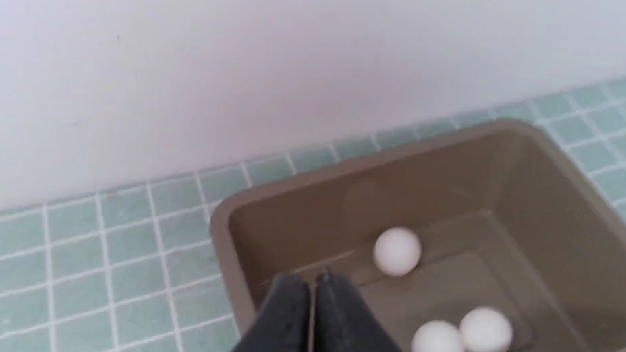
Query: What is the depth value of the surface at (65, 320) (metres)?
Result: 0.504 m
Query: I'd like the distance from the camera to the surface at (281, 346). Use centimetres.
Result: 8.7 cm
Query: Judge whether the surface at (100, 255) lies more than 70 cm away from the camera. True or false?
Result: false
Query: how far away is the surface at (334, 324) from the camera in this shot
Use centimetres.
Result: 9.6 cm
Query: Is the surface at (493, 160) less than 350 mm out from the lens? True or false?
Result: false
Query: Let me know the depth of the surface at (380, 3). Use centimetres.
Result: 53.1 cm
